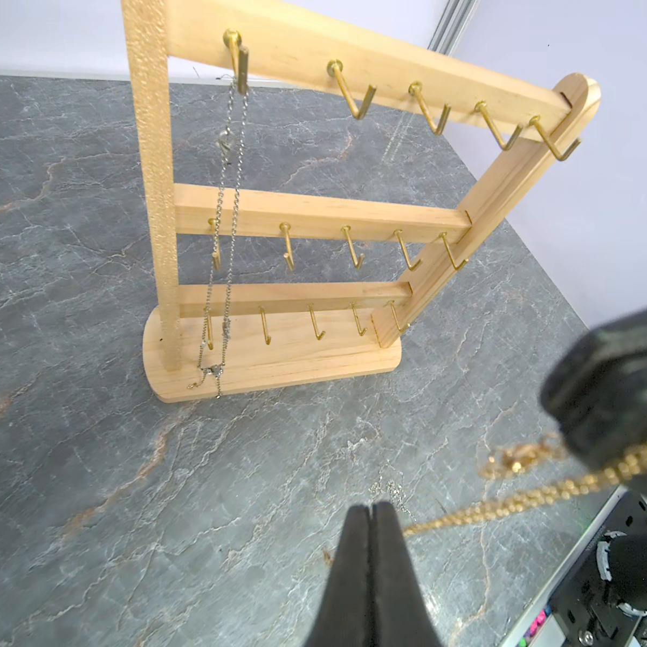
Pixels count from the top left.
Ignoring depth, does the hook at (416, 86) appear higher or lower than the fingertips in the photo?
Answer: The hook at (416, 86) is higher in the photo.
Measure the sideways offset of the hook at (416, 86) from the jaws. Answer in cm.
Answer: Close to 2.5 centimetres right.
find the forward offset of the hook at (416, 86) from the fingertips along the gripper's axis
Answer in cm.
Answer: About 13.2 centimetres.
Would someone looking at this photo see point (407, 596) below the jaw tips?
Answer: Yes.
